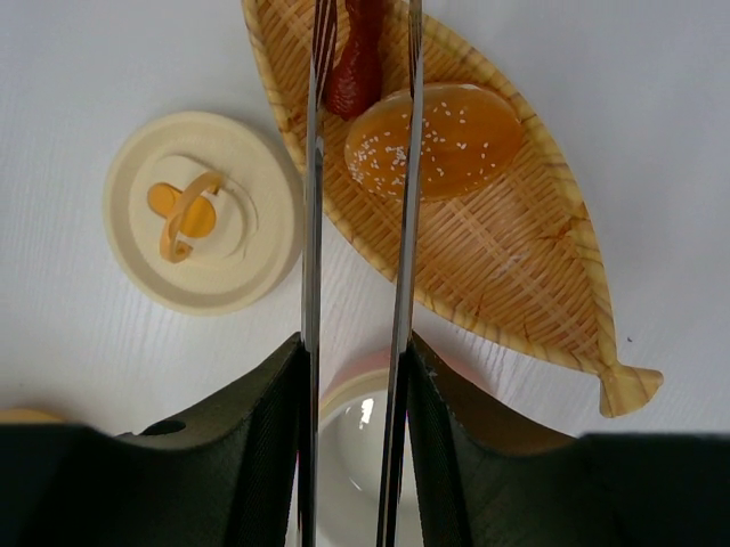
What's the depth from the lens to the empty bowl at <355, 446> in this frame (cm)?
27.1 cm
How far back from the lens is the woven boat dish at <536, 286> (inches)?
9.4 in
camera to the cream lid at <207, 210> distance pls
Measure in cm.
24.7 cm
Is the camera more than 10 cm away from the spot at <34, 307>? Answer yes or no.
yes
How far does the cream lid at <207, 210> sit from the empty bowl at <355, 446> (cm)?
16.4 cm
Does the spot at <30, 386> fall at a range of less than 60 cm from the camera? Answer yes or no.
yes
